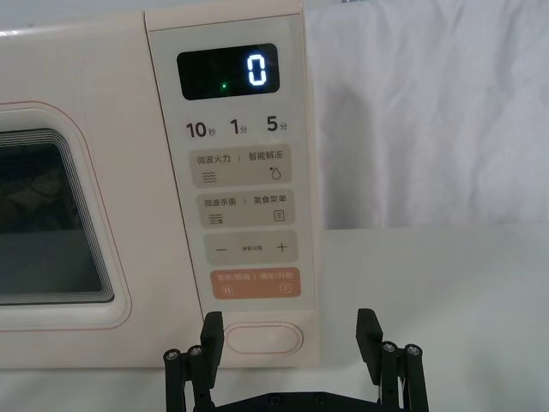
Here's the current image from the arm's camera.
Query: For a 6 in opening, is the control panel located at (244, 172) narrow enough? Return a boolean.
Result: True
